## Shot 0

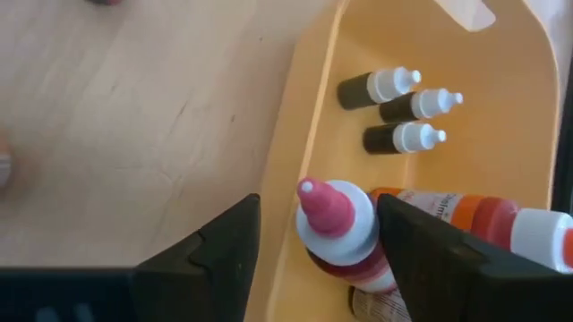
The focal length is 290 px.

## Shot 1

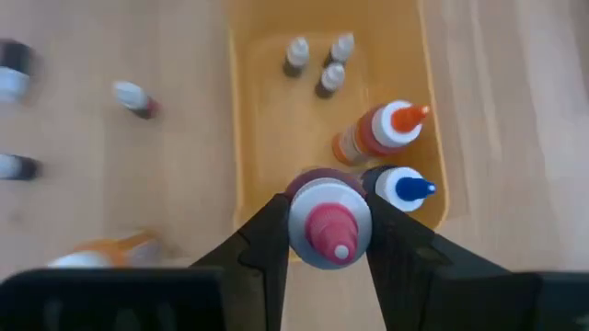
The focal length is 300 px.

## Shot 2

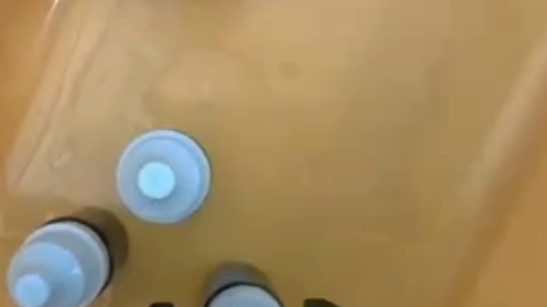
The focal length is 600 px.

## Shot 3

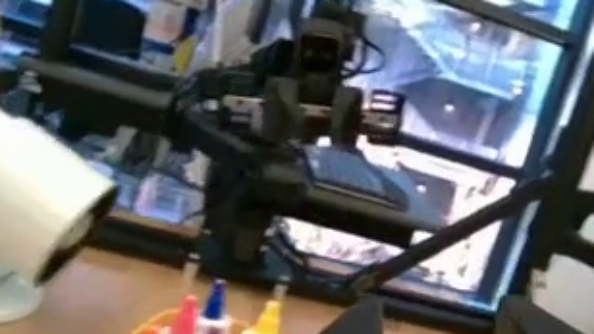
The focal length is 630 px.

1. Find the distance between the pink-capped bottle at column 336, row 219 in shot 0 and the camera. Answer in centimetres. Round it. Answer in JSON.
{"value_cm": 9}
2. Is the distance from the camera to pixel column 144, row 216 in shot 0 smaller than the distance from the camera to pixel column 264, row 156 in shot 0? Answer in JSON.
{"value": true}
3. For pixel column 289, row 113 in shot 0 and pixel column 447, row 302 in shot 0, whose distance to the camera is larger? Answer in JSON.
{"value": "pixel column 289, row 113 in shot 0"}
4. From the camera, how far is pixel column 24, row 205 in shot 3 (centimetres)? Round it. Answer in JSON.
{"value_cm": 51}
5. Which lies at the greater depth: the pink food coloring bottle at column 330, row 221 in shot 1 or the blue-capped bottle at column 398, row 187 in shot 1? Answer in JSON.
{"value": "blue-capped bottle"}
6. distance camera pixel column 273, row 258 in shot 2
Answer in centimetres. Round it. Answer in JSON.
{"value_cm": 14}
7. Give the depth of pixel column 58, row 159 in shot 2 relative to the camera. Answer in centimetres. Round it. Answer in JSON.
{"value_cm": 13}
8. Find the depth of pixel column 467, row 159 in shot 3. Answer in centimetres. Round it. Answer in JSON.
{"value_cm": 341}
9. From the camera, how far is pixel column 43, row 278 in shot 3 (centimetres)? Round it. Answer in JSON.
{"value_cm": 54}
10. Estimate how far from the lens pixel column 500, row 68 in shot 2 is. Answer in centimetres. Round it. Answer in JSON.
{"value_cm": 15}
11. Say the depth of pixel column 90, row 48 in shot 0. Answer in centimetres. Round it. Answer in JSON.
{"value_cm": 12}
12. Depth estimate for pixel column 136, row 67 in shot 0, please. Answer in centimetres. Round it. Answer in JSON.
{"value_cm": 12}
